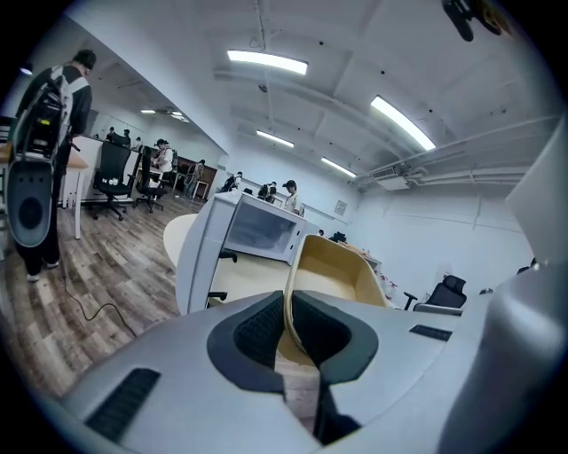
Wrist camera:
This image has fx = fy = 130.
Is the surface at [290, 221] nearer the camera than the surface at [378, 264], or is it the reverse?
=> the surface at [290, 221]
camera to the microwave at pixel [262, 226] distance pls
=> around 59 cm
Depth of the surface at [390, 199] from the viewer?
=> around 356 cm
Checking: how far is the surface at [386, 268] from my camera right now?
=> around 282 cm
